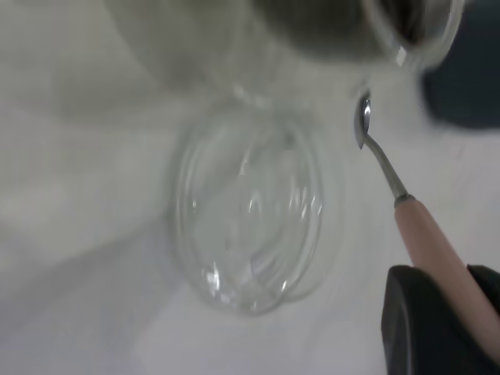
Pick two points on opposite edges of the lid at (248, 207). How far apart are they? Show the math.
Physical size ≈ 9.1 cm
Opposite edges: (246, 313), (250, 110)
Size in the image = √((250 - 246)² + (313 - 110)²) = 203 px
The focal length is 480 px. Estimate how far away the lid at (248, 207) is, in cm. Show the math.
Distance = focal length × physical size / size in the image = 480 × 9.1 / 203 = 21.5 cm
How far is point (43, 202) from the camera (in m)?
0.145
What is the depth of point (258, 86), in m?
0.216
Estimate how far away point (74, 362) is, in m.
0.154
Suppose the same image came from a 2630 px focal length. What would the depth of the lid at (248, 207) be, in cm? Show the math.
Distance = focal length × physical size / size in the image = 2630 × 9.1 / 203 = 117.9 cm
